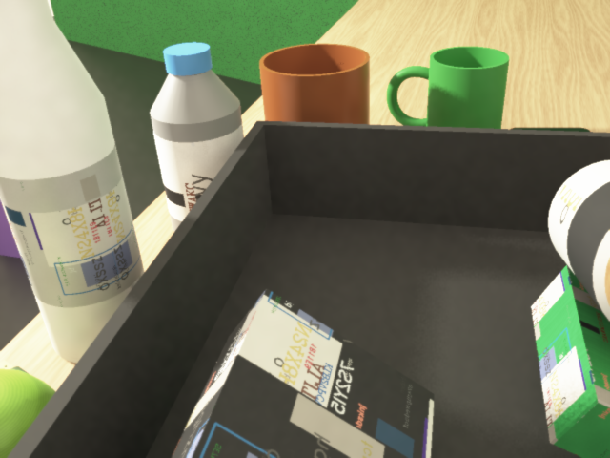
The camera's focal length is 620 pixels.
depth reading for the surface at x=28, y=146 (cm): 27.7
nearest to cam (the surface at x=212, y=377|the mug located at x=457, y=88): surface at x=212, y=377
range the bottle located at x=193, y=126 to the mug located at x=457, y=88 (cm): 22.7
the surface at x=577, y=415 compared to the bottle located at x=193, y=126, nearer: surface at x=577, y=415
true distance the surface at x=28, y=146 to the surface at x=155, y=430 (cm): 14.4
spatial distance the surface at x=212, y=377 to the surface at x=544, y=457 (cm): 15.2
